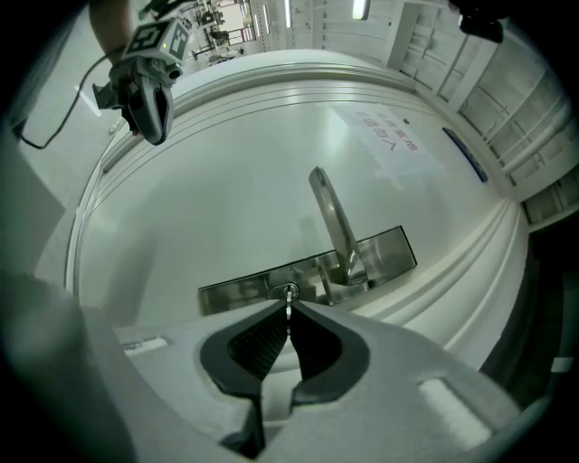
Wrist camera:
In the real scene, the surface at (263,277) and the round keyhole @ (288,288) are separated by 3.6 centimeters, point to point.
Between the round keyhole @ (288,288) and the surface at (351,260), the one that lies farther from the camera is the round keyhole @ (288,288).
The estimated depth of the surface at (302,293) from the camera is 16.5 centimeters.
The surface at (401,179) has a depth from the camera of 22.3 centimeters.
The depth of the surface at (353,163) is 23.8 centimeters.
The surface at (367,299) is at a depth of 15.8 centimeters.
